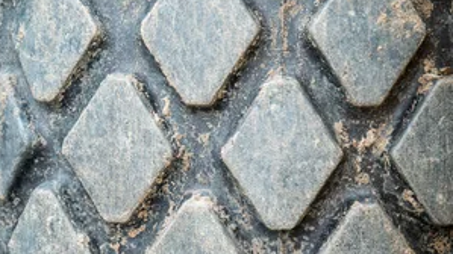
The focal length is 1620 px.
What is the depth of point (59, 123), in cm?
83.2
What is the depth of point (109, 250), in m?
0.82
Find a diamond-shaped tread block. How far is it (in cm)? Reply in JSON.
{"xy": [282, 153], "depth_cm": 79.0}
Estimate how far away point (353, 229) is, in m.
0.79
